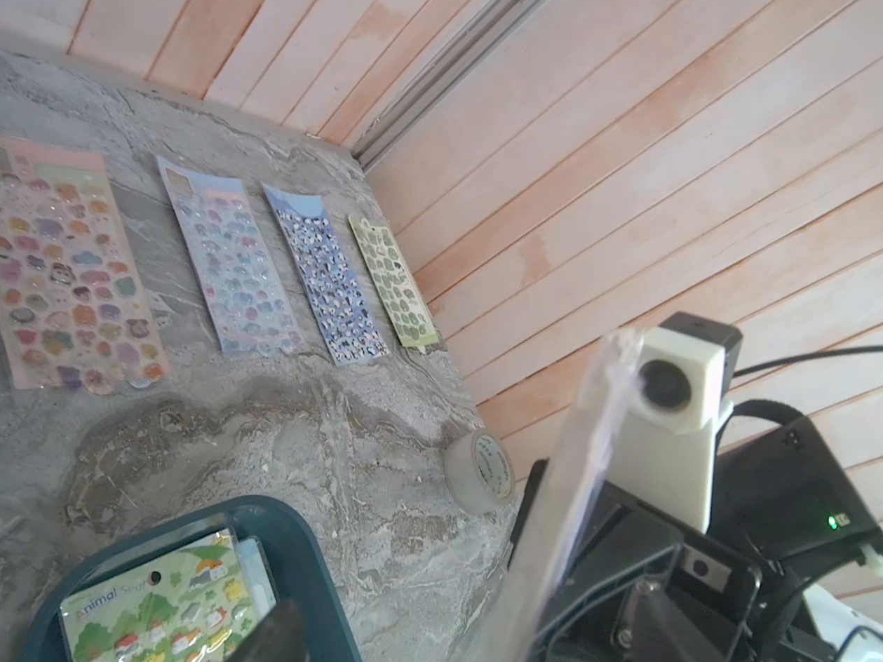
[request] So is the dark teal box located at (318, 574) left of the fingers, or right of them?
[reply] left
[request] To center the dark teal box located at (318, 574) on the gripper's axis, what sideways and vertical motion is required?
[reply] left: 10.6 cm and down: 19.5 cm
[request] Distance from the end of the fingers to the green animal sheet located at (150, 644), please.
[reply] roughly 29.1 cm
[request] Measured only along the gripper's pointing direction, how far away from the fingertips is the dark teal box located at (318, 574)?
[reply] roughly 16.6 cm
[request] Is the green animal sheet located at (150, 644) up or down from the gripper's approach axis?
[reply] down
